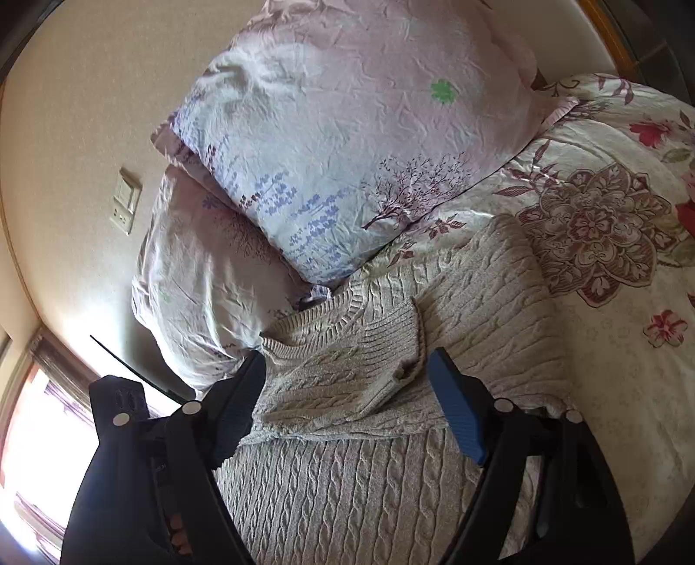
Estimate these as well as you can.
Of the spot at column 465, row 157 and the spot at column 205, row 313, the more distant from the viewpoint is the spot at column 205, row 313.
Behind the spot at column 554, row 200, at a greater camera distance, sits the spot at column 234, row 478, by 8.5 cm.
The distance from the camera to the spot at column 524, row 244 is 15.6 cm.
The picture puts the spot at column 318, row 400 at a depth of 23.0 cm.
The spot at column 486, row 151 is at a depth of 23.3 cm.
